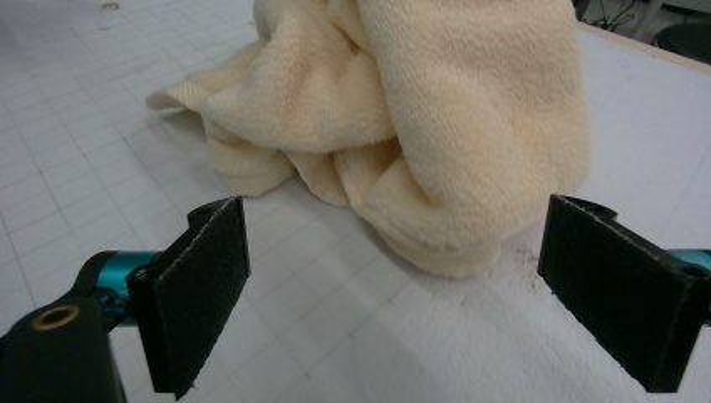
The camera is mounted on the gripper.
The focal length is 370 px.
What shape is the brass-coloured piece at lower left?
Round

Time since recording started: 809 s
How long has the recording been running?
809 seconds

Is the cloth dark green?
No, it's cream-coloured.

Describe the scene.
A crumpled cream-coloured cloth sits on a white surface with a faint grid of lines. Two black gripper jaws with teal parts reach in from the left and right. Some dark items are partly visible in the background at the upper right.

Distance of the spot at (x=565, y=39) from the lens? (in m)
Approximately 0.143 m

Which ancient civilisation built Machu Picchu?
Machu Picchu was built by the Inca civilisation.

